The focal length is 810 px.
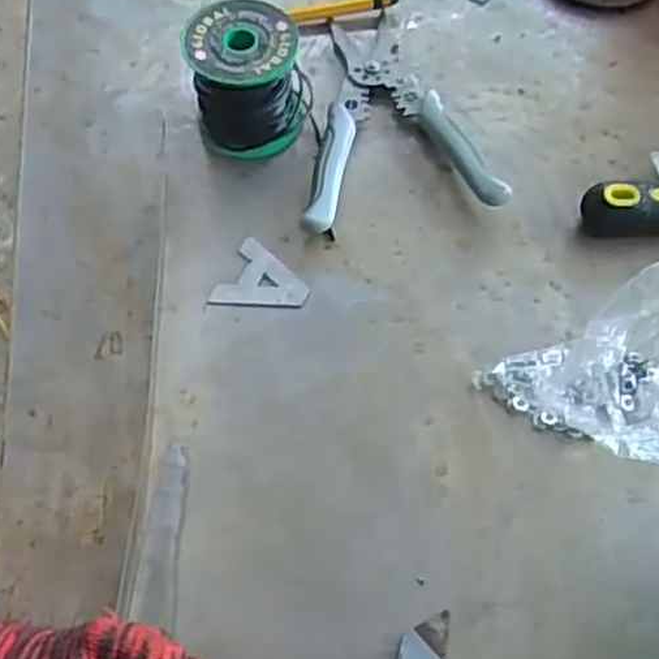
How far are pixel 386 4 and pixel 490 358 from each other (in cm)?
29.4

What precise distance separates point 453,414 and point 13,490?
24.6 centimetres

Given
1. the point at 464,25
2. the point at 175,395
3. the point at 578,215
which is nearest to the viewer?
the point at 175,395

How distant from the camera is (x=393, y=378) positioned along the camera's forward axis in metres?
0.470

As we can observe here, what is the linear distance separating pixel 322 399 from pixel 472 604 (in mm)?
140

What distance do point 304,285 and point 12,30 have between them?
1529mm

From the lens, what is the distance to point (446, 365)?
0.474m

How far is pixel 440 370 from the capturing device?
18.57 inches

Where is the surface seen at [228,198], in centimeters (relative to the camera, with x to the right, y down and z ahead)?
(-6.6, -8.5, 54.1)

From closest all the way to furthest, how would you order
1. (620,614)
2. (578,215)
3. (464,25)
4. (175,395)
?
(620,614) → (175,395) → (578,215) → (464,25)

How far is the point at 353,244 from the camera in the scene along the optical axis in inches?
20.29

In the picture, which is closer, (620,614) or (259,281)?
(620,614)

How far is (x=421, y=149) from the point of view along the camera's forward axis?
1.825ft

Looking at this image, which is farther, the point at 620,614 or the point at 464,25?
the point at 464,25

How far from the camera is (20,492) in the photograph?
435 mm

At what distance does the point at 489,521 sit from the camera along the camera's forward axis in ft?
1.396

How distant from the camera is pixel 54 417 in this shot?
458 millimetres

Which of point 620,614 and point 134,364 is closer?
point 620,614

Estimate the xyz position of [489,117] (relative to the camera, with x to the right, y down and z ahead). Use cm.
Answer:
(11.0, -14.5, 57.2)

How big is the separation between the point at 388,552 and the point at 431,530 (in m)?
0.026

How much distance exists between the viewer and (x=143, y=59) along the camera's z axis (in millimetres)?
597

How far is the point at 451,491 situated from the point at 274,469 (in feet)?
0.320

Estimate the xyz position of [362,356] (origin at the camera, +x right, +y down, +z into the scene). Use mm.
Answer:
(20, 16, 477)
